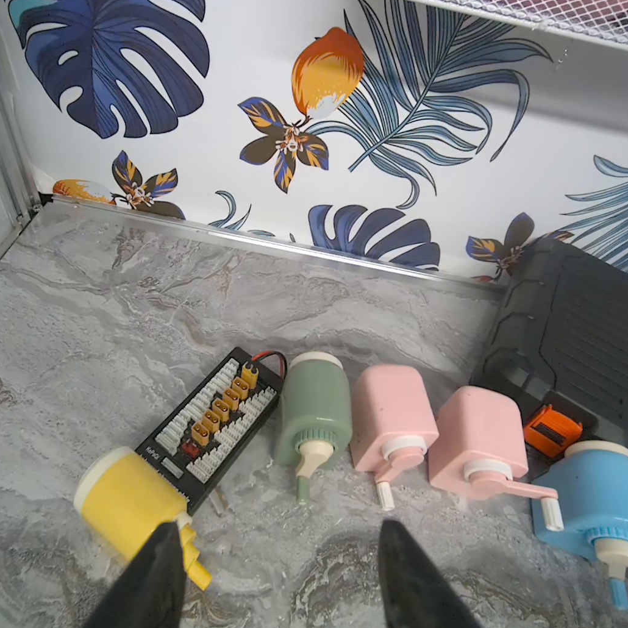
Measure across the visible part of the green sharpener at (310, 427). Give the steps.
Real span ≈ 5.5 cm
Endpoints: (280, 424), (351, 432)
Span in pixels = √((351 - 280)² + (432 - 424)²) = 71 px
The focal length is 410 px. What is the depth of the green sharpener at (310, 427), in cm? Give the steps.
Depth = focal length · real span / span in pixels = 410 · 5.5 / 71 = 31.8 cm
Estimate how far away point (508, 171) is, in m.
0.499
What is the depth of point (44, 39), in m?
0.451
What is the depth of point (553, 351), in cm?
40.4
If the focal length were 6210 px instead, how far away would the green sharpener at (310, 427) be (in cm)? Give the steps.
Depth = focal length · real span / span in pixels = 6210 · 5.5 / 71 = 481.1 cm
